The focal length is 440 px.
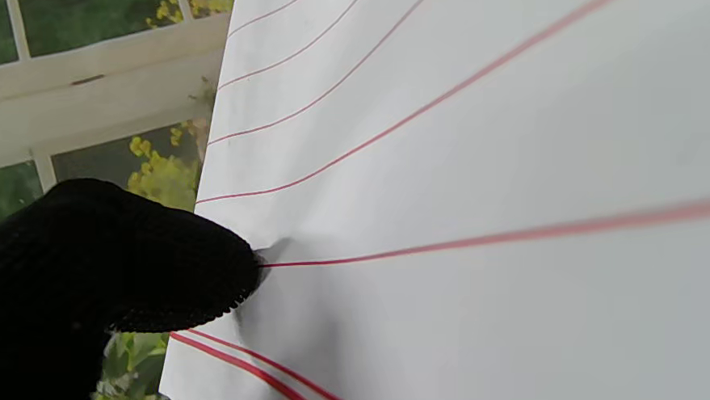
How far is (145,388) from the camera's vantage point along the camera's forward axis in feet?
1.48

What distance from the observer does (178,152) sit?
525 mm

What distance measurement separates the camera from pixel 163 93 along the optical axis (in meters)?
0.54

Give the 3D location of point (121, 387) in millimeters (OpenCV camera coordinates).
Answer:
(-255, 205, 444)

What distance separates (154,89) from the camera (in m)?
0.53

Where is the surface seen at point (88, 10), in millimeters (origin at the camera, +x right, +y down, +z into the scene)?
(-345, -247, 536)

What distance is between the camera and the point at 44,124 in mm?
488

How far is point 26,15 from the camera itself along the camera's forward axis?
52.0 cm

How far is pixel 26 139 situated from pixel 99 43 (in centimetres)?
15.3

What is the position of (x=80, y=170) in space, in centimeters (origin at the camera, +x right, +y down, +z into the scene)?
(-32.6, -3.6, 48.5)

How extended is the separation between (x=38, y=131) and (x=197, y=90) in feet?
0.65

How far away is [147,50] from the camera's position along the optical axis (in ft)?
1.78

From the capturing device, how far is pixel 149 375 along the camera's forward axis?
45.5 cm

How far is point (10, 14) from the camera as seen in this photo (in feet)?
1.70
